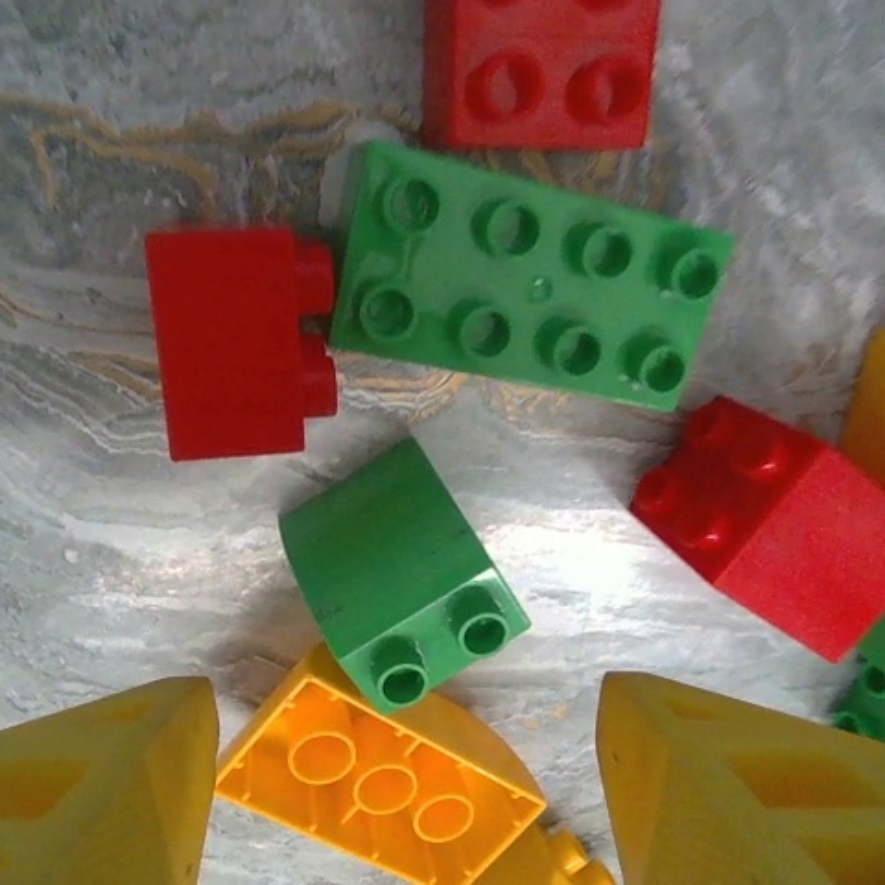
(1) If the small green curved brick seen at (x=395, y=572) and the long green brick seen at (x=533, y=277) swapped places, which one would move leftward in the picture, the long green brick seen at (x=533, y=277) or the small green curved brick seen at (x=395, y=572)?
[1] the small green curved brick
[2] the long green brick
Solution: [2] the long green brick
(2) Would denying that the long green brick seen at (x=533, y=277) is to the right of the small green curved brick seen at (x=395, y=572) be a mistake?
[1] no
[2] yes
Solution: [2] yes
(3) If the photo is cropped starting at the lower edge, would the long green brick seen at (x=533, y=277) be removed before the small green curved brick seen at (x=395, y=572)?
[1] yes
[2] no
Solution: [2] no
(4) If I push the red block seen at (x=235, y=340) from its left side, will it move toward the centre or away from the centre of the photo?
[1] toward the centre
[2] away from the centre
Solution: [1] toward the centre
